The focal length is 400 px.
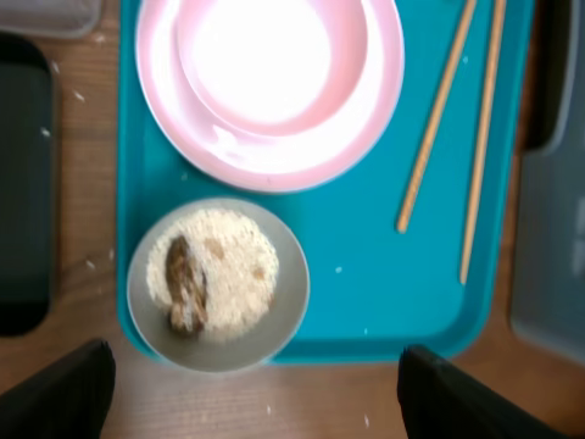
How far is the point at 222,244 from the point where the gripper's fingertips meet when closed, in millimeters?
195

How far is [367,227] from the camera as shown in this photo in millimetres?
326

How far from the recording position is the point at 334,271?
0.324 metres

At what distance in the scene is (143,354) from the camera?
0.297 m

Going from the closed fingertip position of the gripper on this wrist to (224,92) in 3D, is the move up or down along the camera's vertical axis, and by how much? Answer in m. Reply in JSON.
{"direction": "up", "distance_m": 0.119}

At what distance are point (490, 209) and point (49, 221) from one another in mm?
344

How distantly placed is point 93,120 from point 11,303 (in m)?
0.144

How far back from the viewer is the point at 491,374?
38.1 cm

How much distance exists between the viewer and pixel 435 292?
1.148 feet

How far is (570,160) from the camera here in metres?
0.316

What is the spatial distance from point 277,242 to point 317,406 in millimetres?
155

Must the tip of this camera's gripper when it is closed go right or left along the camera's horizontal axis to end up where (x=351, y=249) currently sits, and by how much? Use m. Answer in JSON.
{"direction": "right", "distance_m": 0.056}

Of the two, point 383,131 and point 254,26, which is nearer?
point 254,26

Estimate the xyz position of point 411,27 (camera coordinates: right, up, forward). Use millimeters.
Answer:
(91, 148, 312)

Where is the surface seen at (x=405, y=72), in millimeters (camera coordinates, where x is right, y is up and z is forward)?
(87, 114, 316)

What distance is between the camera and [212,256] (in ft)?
0.923

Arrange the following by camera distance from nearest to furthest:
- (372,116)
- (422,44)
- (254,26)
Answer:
1. (254,26)
2. (372,116)
3. (422,44)

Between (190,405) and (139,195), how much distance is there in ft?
0.570

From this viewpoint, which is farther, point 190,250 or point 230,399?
point 230,399

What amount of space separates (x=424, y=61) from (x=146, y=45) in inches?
8.25

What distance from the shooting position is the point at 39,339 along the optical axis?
10.87 inches

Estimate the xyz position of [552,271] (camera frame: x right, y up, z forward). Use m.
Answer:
(0.208, -0.042, 0.334)

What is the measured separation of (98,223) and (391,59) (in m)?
0.243

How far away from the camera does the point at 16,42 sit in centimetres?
21.7

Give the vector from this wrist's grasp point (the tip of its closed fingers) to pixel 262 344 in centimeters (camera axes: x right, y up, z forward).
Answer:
(-1.2, -5.5, 18.6)

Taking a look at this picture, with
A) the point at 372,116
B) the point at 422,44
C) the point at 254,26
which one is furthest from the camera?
the point at 422,44
